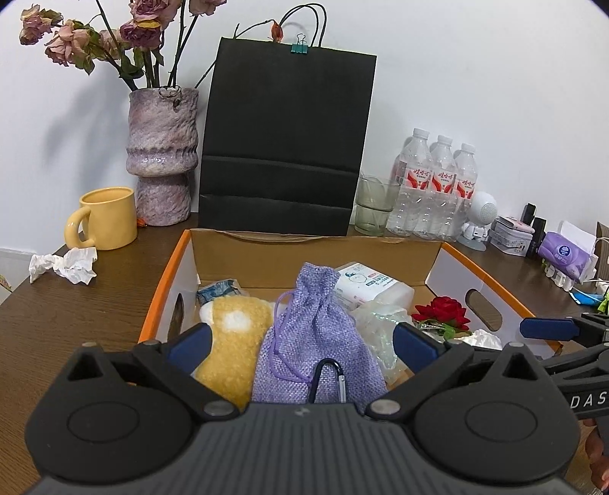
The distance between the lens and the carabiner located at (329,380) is 177 mm.
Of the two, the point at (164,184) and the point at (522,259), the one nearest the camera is the point at (164,184).
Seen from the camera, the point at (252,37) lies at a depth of 387 mm.
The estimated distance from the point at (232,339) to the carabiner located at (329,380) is 70 mm.
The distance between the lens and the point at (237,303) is 205 mm.
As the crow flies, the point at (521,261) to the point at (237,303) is 697 mm.
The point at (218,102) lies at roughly 378 mm from the camera.
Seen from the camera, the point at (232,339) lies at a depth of 180 mm.
